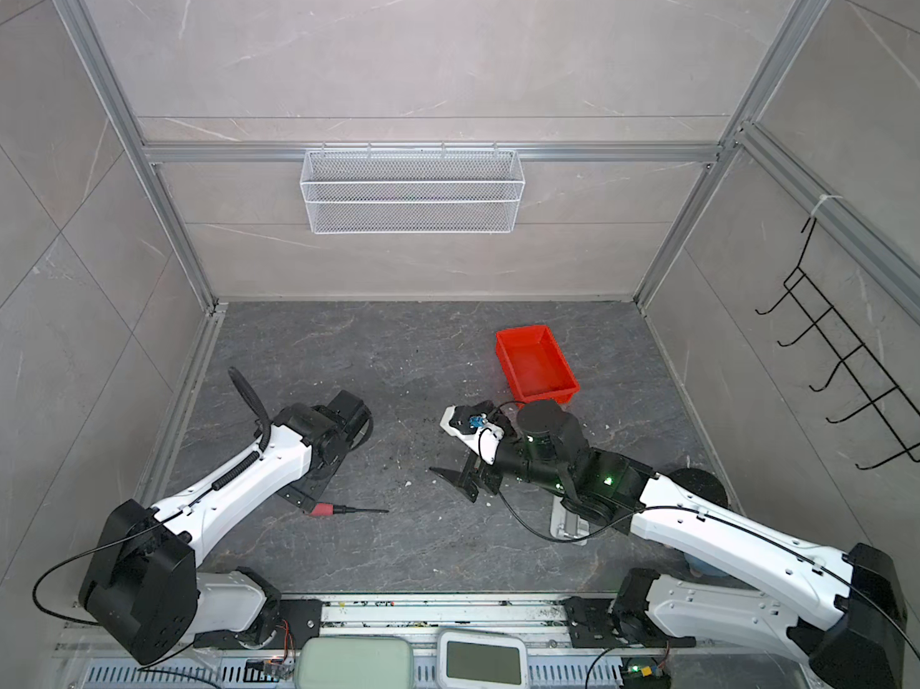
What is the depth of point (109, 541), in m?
0.43
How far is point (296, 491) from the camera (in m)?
0.74
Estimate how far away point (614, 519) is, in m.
0.53
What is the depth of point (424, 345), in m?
1.14
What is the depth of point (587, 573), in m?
0.81
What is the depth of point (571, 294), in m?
1.28
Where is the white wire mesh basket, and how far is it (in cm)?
(467, 192), 91.3 cm
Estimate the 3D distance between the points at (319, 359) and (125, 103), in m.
0.64
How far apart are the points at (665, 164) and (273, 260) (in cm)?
93.5
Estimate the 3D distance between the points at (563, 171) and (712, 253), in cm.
38.2
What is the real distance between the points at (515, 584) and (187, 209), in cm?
105.9
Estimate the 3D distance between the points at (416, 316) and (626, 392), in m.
0.54
